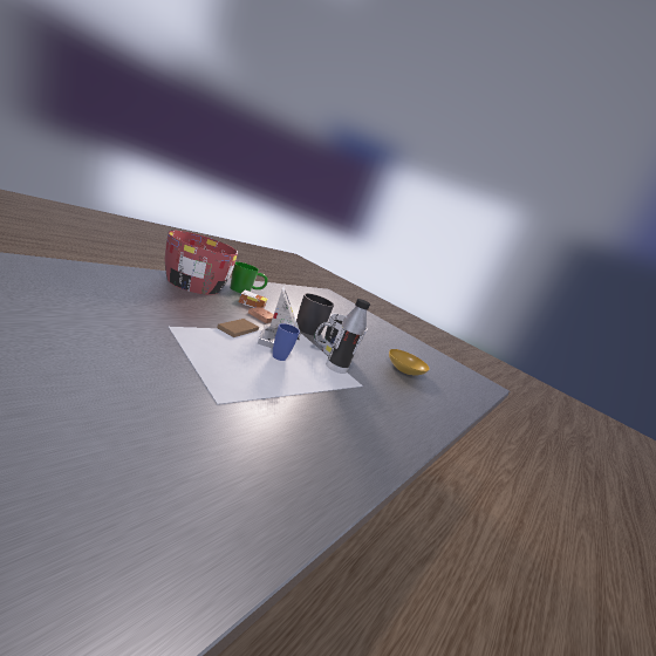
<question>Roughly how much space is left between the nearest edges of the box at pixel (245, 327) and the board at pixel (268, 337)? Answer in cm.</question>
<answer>about 0.9 cm</answer>
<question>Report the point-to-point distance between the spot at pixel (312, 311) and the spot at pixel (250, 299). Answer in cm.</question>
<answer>about 18.7 cm</answer>
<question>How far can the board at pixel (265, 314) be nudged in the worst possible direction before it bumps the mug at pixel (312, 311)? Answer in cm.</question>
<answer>about 4.9 cm</answer>
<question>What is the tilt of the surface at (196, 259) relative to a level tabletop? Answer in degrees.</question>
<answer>about 87°</answer>
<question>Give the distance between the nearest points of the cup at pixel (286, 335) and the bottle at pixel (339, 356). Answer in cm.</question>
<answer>about 8.9 cm</answer>
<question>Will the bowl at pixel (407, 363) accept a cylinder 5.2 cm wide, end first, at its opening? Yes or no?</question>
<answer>yes</answer>
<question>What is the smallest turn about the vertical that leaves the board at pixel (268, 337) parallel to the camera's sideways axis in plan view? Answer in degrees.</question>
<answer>about 87°</answer>
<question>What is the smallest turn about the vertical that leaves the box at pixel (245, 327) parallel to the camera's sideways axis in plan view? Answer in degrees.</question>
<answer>about 66°</answer>
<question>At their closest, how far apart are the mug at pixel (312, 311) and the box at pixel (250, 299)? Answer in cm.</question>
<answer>about 9.8 cm</answer>
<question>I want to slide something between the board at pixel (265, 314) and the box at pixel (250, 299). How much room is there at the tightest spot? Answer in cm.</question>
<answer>about 1.0 cm</answer>
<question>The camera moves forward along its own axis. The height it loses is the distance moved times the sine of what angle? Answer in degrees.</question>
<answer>about 18°</answer>
